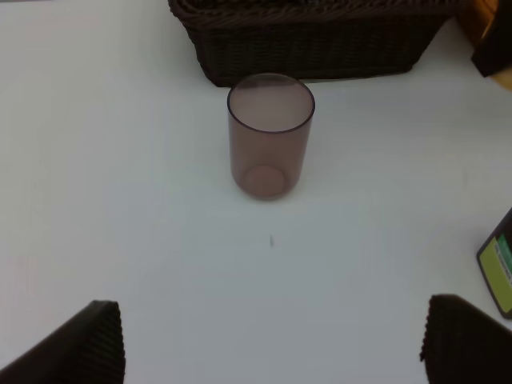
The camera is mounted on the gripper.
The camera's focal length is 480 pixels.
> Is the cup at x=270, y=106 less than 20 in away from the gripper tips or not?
yes
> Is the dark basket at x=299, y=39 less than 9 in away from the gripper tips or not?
no
